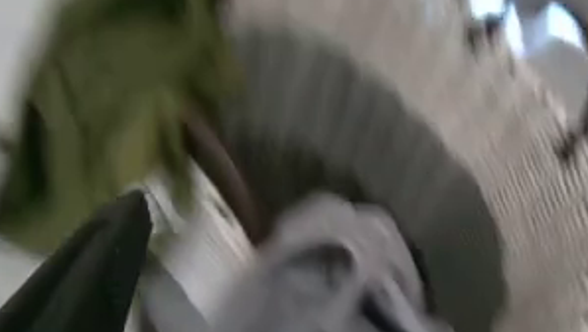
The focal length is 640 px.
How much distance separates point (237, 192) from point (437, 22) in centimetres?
33.7

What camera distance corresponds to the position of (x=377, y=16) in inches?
25.31

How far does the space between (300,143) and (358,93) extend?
9.3 centimetres

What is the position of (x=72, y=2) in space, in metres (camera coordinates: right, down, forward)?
(-0.132, -0.098, 0.403)

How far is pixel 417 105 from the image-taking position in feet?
2.156

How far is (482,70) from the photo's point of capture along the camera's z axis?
566mm

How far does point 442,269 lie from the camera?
665 millimetres

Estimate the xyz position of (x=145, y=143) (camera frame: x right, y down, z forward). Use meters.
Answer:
(-0.075, -0.011, 0.334)

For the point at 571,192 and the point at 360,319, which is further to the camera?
the point at 571,192

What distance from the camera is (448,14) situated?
57.9 centimetres

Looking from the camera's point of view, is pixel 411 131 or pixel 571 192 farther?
pixel 411 131

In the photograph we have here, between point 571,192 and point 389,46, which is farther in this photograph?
point 389,46

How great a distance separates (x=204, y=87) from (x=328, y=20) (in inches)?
13.57

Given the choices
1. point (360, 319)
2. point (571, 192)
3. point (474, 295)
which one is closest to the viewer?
point (360, 319)

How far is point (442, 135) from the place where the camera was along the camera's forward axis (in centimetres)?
63.9

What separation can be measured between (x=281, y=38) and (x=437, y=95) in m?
0.166

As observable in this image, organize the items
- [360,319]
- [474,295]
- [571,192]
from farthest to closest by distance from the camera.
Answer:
[474,295], [571,192], [360,319]

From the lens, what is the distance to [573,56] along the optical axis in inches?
51.33

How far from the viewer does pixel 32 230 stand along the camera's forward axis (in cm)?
42.3

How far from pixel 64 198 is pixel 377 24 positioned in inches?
14.85

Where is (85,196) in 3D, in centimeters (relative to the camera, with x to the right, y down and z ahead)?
(-12.0, 1.8, 37.8)

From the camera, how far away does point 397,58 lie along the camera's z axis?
65.3 centimetres

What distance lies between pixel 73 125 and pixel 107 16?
0.220 feet
